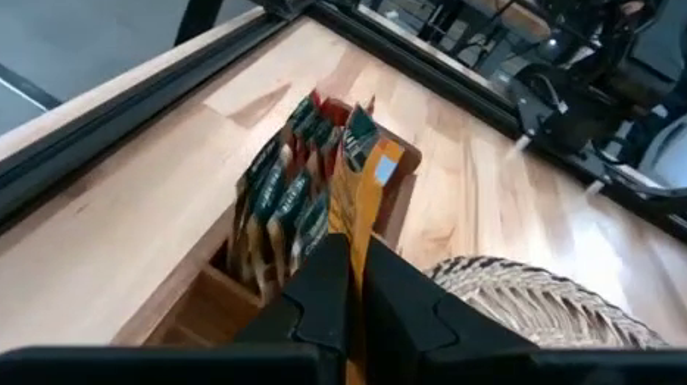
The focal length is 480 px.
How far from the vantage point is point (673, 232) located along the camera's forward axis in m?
0.63

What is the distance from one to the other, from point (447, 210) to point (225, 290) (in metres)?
0.26

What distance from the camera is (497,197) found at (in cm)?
46.7

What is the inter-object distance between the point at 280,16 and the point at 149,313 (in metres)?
0.39

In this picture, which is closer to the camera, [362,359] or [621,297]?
[362,359]

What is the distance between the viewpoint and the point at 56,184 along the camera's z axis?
8.84 inches

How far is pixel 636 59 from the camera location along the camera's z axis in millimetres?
539

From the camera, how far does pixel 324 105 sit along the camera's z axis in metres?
0.28

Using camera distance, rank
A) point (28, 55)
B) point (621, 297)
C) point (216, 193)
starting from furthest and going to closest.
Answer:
point (28, 55), point (621, 297), point (216, 193)

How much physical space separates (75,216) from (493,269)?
28.0cm

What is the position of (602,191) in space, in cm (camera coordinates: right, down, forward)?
(32.3, -0.2, 62.0)

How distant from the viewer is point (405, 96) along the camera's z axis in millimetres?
543

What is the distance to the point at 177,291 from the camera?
167 millimetres

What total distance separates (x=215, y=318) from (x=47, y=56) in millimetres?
1741

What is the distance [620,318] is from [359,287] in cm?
38.6

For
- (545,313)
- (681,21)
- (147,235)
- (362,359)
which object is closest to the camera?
(362,359)

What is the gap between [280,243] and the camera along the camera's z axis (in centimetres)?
17.9

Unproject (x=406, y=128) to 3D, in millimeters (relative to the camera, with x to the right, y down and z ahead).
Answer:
(62, -64, 481)

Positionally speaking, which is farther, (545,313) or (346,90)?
(346,90)

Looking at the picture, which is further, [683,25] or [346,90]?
[683,25]

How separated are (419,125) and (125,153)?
31.6 cm

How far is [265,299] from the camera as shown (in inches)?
7.11

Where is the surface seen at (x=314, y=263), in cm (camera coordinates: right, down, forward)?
(-0.6, 1.3, 8.8)
